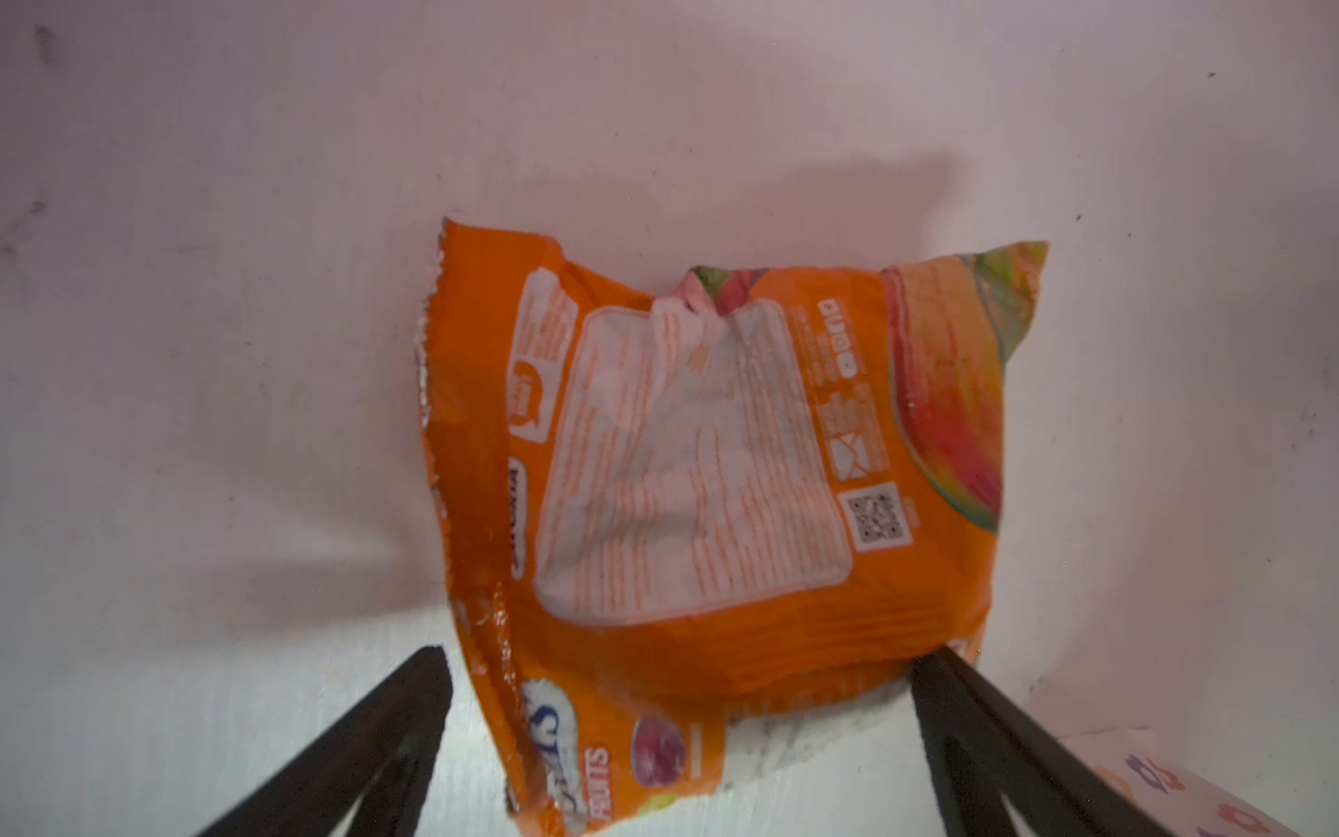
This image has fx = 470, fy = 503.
The real-world width of the small QR code is close to 11 mm.
distance from the orange packet at (x=713, y=463) to the small QR code at (x=876, y=518) is roughly 35 mm
The range from the camera to the small QR code is 95 mm.
